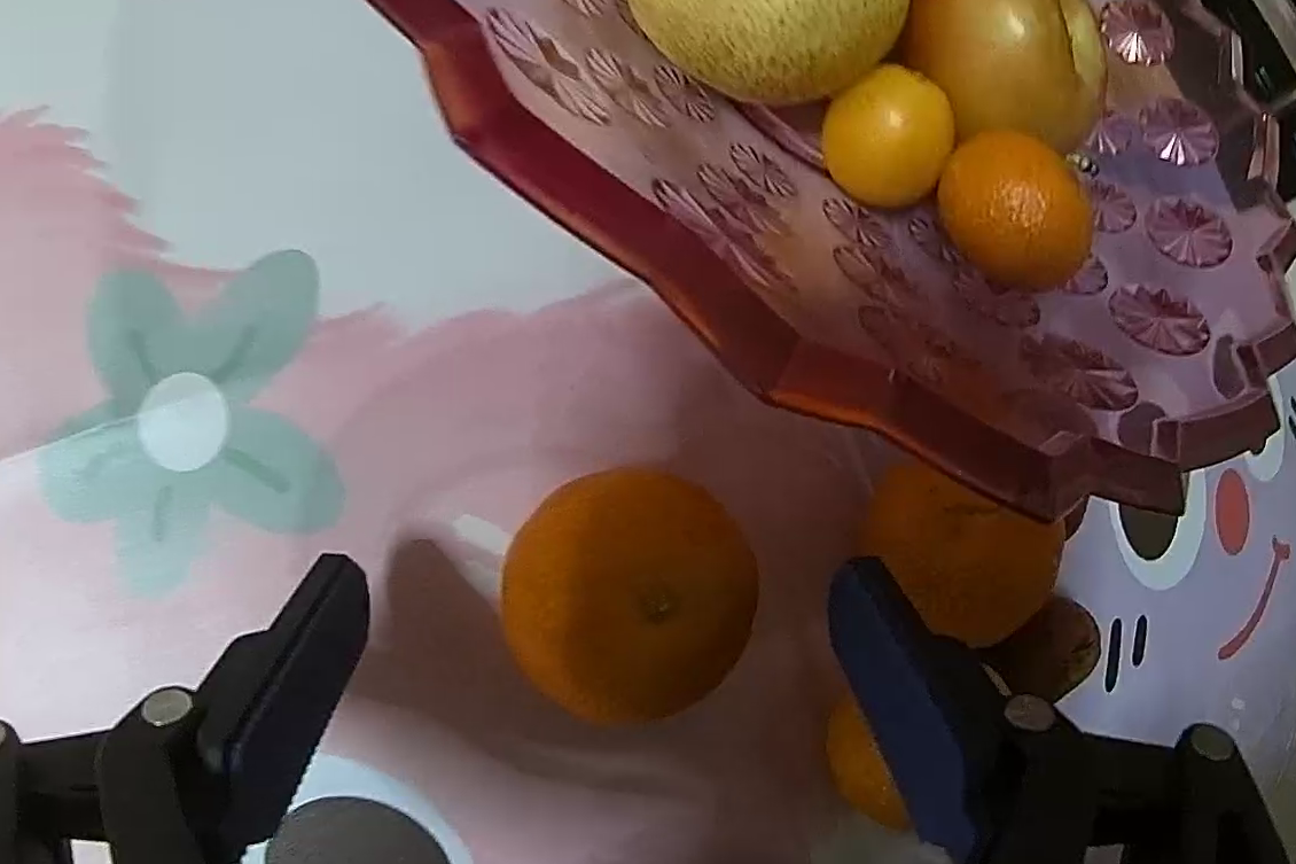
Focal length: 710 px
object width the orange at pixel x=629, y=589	4.4 centimetres.
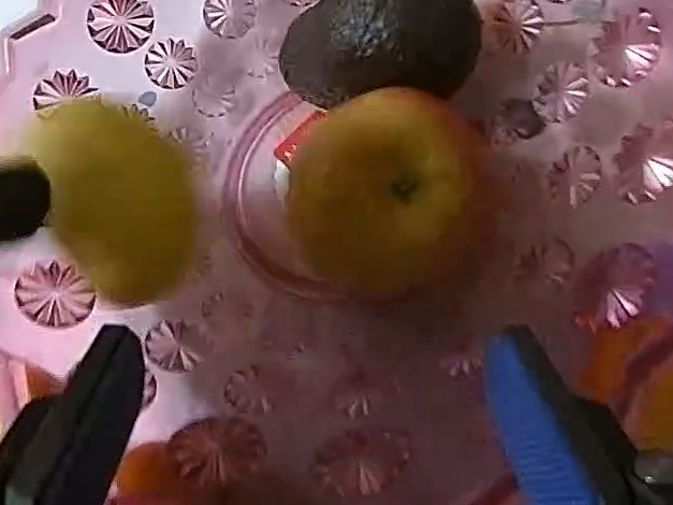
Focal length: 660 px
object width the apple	6.1 centimetres.
